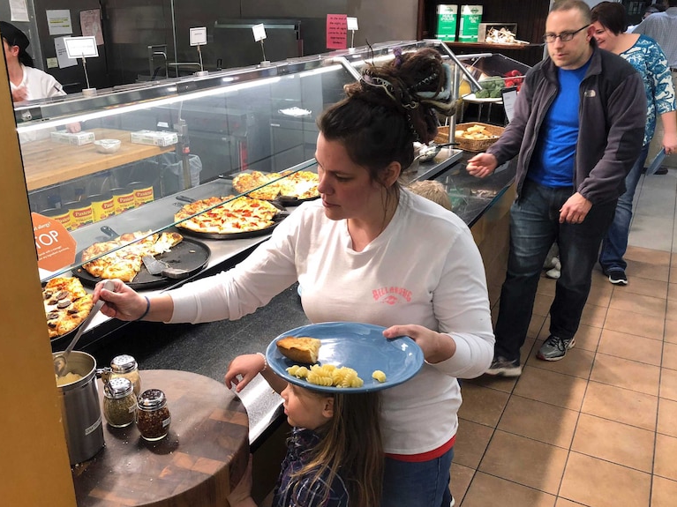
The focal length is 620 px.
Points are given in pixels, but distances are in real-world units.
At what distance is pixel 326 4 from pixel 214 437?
21.0 ft

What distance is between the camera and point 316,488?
1.46 metres

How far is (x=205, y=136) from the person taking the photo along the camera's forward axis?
8.25ft

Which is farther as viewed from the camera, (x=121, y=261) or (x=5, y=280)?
(x=121, y=261)

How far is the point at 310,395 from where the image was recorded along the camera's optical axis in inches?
58.4

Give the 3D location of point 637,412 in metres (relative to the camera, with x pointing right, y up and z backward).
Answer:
(1.58, -0.84, -3.27)

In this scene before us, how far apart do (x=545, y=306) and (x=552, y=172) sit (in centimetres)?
153

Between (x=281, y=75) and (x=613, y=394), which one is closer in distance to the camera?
(x=281, y=75)

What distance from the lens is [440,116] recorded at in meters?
1.59

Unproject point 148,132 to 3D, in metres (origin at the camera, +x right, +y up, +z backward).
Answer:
(-0.72, 0.46, -2.35)

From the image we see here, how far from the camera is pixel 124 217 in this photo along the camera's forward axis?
1.99m

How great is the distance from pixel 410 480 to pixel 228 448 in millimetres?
500

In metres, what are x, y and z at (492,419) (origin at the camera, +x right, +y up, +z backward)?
(0.79, -0.86, -3.19)

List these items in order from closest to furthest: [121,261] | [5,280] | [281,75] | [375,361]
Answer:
1. [5,280]
2. [375,361]
3. [121,261]
4. [281,75]

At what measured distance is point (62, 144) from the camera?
2.08m

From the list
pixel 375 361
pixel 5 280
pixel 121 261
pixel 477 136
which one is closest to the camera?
pixel 5 280

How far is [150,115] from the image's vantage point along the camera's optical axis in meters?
2.37

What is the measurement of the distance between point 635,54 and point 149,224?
3.38m

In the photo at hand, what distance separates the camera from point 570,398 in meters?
3.38

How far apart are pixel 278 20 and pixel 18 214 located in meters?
6.38

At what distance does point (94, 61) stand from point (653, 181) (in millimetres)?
6805

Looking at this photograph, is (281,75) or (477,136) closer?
(281,75)

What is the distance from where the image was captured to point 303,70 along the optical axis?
9.85 feet
